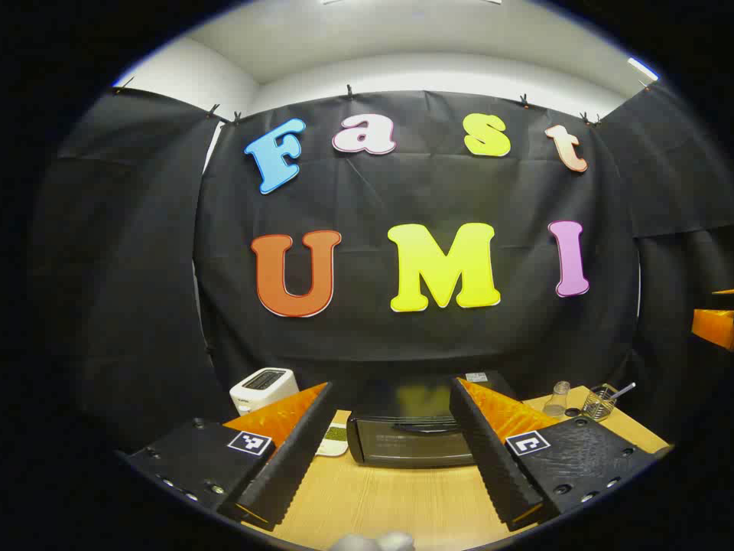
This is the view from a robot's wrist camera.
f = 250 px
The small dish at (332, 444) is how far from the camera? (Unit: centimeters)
45.0 cm.
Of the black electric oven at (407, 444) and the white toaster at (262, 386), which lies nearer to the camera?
The black electric oven.
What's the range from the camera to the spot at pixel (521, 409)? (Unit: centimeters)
8.2 cm.
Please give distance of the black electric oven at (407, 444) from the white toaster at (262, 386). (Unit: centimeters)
38.6 cm.
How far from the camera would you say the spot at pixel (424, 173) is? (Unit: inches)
28.1 in.
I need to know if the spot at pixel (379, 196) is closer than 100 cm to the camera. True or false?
True.
